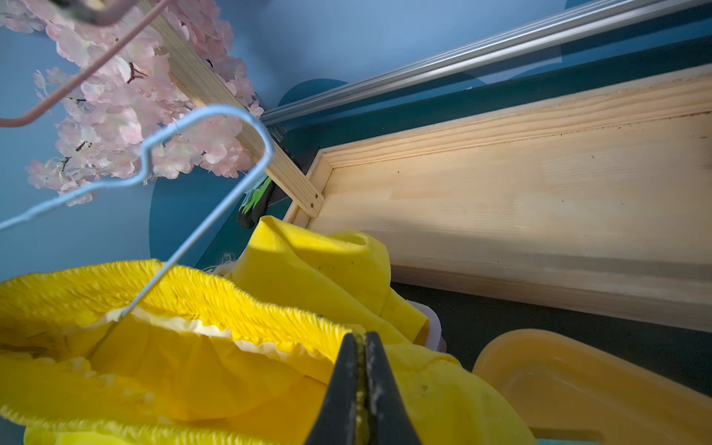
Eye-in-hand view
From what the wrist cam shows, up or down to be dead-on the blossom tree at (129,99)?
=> Up
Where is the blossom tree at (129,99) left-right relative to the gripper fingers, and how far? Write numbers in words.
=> Twenty-two centimetres left
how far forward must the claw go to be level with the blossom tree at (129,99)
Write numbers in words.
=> Nineteen centimetres
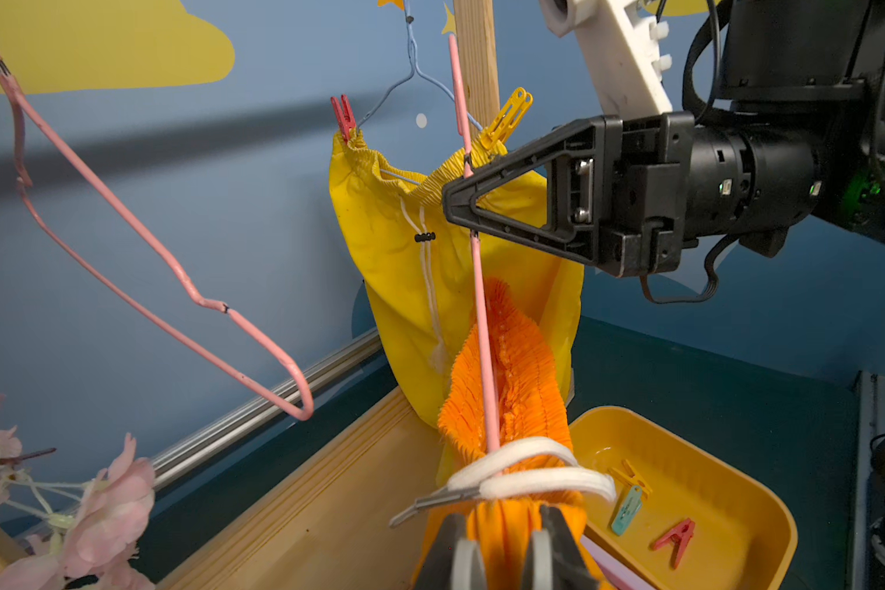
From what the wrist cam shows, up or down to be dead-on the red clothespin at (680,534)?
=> Down
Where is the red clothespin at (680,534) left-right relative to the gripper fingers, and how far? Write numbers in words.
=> Twenty centimetres right
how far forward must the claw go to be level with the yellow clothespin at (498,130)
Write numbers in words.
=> Thirty-one centimetres
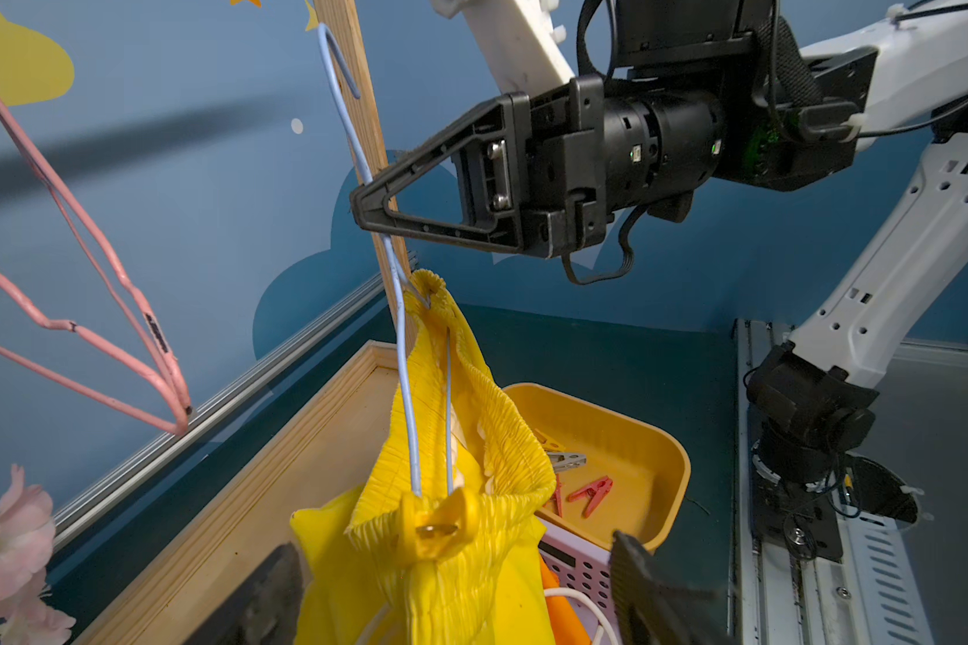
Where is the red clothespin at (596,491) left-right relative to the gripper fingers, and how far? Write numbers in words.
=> Seventeen centimetres right
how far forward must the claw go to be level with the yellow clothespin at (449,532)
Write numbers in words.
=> Three centimetres
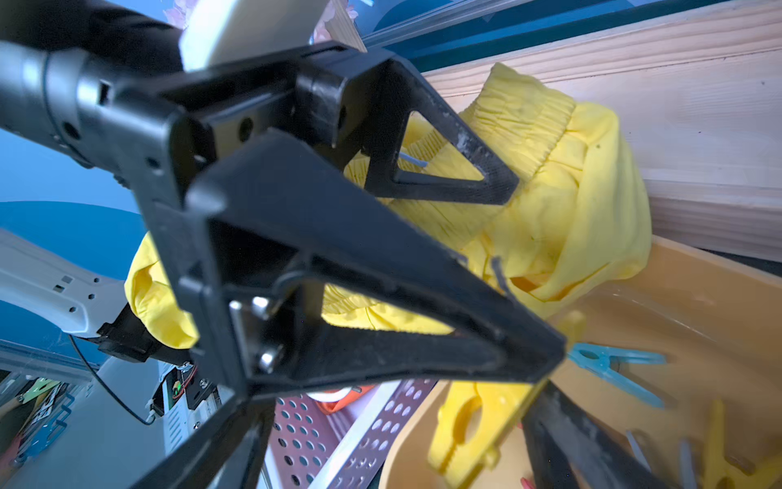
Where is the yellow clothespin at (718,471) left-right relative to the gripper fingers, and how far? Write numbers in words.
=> Eighteen centimetres right
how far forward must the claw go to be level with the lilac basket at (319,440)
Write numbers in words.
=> Nine centimetres
